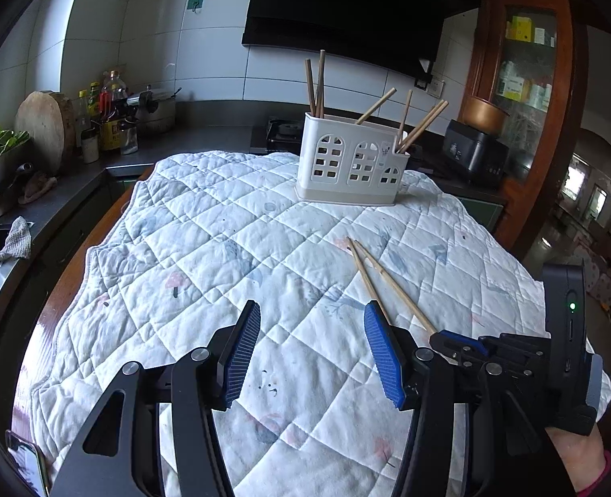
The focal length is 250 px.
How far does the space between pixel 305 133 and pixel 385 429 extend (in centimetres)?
40.2

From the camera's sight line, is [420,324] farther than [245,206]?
No

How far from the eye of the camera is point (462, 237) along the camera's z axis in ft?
1.33

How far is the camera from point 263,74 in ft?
2.88

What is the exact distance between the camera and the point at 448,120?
1114 mm

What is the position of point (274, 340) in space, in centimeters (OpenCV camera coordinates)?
(-2.7, 7.9, 20.4)

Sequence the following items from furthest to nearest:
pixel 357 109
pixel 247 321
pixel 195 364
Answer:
1. pixel 357 109
2. pixel 247 321
3. pixel 195 364

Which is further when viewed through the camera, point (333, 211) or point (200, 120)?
point (200, 120)

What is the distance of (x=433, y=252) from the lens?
1.147ft

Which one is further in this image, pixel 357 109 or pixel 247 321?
pixel 357 109

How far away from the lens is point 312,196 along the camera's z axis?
0.42 metres

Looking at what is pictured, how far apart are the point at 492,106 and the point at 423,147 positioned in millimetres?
508

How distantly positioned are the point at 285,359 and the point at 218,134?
34.49 inches

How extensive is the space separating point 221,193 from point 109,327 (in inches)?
11.35

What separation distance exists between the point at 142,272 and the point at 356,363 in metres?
0.24

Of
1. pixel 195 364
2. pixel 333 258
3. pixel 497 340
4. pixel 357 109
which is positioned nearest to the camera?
pixel 195 364

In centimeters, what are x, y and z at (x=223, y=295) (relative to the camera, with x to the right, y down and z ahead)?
(-8.2, 4.7, 23.5)

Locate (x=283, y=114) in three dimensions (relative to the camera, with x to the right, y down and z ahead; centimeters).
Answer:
(-9.9, -59.6, 99.5)

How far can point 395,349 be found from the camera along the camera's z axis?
0.08 meters

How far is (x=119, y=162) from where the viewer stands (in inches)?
21.61

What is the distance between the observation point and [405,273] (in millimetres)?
300

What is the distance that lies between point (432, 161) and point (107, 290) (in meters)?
1.19

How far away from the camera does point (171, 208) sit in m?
0.35
